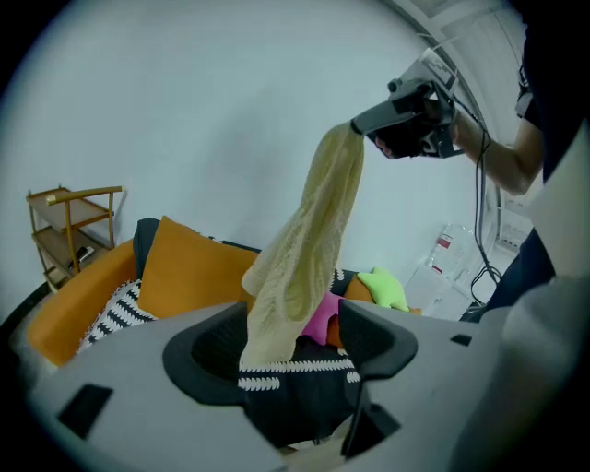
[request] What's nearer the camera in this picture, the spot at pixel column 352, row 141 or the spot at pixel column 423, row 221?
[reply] the spot at pixel column 352, row 141
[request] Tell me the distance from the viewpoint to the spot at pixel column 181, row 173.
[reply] approximately 500 mm
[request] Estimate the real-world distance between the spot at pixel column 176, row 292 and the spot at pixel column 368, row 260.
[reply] approximately 1055 mm
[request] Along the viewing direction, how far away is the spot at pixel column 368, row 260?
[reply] approximately 873 mm
